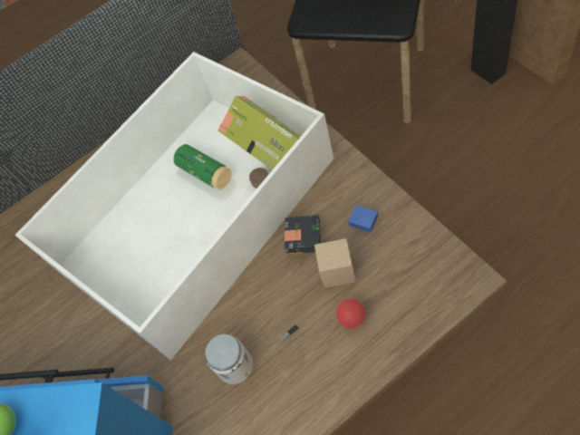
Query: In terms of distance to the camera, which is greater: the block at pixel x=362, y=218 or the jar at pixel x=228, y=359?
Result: the block
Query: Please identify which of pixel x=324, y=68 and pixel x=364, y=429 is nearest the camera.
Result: pixel x=364, y=429
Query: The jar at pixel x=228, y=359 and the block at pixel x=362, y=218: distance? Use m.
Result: 0.43 m
